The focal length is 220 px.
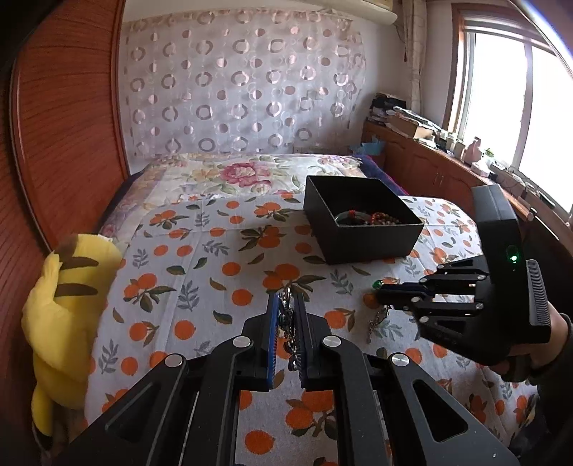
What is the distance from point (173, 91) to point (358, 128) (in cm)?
184.0

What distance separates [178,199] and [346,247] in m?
0.807

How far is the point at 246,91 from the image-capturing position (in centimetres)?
158.1

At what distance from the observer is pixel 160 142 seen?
165.8 centimetres

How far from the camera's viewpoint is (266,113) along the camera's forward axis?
1.761 metres

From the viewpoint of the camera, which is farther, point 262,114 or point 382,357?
point 262,114

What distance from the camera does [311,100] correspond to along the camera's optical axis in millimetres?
1744

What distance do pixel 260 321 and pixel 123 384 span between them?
6.22 inches

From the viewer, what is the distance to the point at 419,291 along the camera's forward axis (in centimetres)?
17.6

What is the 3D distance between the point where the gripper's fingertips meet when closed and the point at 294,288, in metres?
0.097

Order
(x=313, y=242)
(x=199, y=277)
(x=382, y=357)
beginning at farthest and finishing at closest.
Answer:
(x=313, y=242)
(x=199, y=277)
(x=382, y=357)

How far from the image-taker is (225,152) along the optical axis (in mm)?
1911

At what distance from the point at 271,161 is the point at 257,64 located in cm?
109.7

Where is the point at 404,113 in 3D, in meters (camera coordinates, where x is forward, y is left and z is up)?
(1.424, -1.003, 1.101)

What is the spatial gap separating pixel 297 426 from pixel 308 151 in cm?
222.7

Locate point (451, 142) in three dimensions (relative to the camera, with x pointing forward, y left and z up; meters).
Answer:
(1.300, -1.372, 0.845)

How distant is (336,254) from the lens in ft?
0.796

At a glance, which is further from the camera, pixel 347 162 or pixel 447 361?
pixel 347 162

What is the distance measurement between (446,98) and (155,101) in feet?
8.502

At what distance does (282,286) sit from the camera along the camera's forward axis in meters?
0.227

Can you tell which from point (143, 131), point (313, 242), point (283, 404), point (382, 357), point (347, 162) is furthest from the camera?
point (143, 131)

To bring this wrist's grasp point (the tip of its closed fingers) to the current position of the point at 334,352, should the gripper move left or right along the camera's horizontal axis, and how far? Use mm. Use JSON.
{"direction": "right", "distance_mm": 18}

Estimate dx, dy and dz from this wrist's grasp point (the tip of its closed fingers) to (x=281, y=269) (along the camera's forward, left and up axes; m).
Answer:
(0.115, 0.005, 0.007)

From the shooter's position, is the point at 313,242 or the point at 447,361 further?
the point at 313,242

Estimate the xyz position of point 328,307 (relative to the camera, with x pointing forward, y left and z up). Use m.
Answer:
(0.210, -0.042, -0.063)

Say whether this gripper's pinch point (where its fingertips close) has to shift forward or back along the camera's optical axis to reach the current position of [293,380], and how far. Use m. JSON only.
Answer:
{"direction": "forward", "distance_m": 0.022}

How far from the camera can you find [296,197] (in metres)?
0.366
